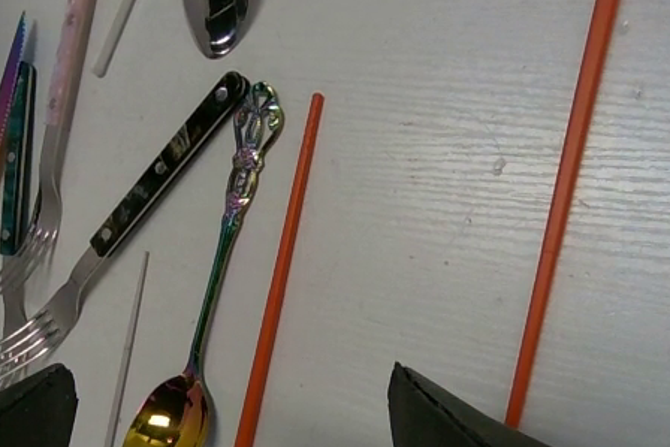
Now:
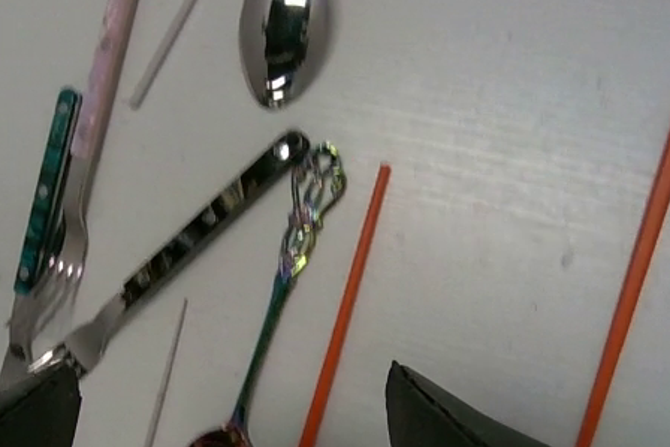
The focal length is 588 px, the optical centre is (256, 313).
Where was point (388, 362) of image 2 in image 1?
[328, 294]
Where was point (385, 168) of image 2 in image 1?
[318, 98]
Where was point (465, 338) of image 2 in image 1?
[401, 261]
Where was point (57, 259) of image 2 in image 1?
[36, 224]
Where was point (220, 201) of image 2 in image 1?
[169, 149]
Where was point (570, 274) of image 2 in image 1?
[501, 181]
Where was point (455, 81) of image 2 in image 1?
[379, 1]
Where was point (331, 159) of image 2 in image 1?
[268, 96]
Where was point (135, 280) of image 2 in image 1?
[99, 236]
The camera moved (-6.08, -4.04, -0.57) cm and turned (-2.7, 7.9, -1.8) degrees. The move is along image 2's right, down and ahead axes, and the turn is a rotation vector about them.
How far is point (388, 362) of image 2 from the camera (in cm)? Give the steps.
In image 1: (328, 294)
Lens distortion: small
Corrected for the turn = (328, 294) rotated by (2.7, -7.9, 1.8) degrees = (248, 267)
Disparity in x = 248 - 388 = -140 px
Pixels from centre = 248 - 256 = -8 px
Depth = (focal length × move right - pixels from centre × move ahead) / disparity = (588 × (-6.08) - (-8) × (-0.57)) / (-140) = (-3575.04 - 4.56) / (-140) = -3579.6 / (-140) = 25.6 cm
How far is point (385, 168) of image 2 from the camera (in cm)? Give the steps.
In image 1: (318, 98)
Lens distortion: small
Corrected for the turn = (318, 98) rotated by (2.7, -7.9, 1.8) degrees = (244, 68)
Disparity in x = 244 - 385 = -141 px
Pixels from centre = 244 - 256 = -12 px
Depth = (focal length × move right - pixels from centre × move ahead) / disparity = (588 × (-6.08) - (-12) × (-0.57)) / (-141) = (-3575.04 - 6.84) / (-141) = -3581.88 / (-141) = 25.4 cm
